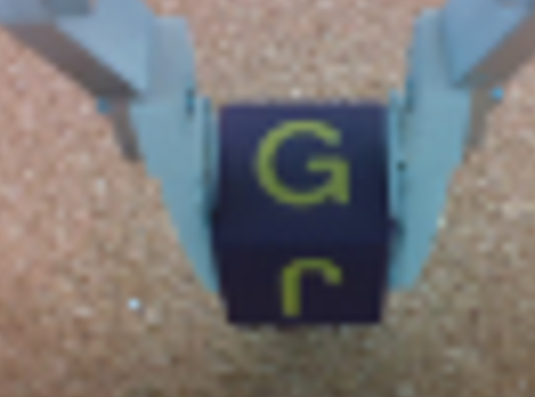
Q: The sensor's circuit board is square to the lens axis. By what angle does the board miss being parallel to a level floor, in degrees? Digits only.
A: 38
